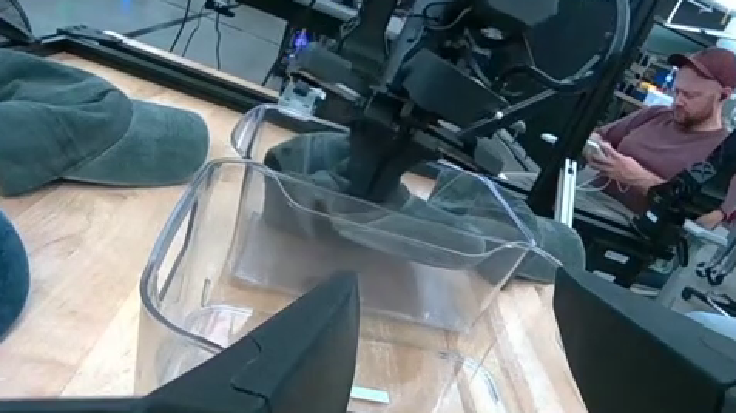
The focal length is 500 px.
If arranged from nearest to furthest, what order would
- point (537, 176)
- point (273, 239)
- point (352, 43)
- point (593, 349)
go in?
point (593, 349), point (273, 239), point (352, 43), point (537, 176)

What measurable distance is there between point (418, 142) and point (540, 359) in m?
0.227

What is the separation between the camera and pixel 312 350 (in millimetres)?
73

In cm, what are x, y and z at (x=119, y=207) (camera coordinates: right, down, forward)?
(-20.3, 0.0, 42.5)

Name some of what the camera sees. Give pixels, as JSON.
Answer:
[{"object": "seated person", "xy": [665, 147]}]

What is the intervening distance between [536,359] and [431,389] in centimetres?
12.8

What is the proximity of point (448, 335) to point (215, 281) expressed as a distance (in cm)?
19.4

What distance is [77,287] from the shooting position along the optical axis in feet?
1.093

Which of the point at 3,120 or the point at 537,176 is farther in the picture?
the point at 537,176

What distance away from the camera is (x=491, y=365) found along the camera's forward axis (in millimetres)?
406

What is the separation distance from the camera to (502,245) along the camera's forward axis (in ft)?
1.209

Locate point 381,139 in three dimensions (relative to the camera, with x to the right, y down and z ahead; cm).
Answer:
(1.1, -5.1, 37.6)

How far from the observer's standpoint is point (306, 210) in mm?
343

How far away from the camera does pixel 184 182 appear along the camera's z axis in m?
0.499

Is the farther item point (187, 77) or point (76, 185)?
point (187, 77)

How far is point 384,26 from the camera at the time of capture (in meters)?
0.668

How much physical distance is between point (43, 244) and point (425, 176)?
288mm

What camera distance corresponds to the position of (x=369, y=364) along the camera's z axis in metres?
0.359
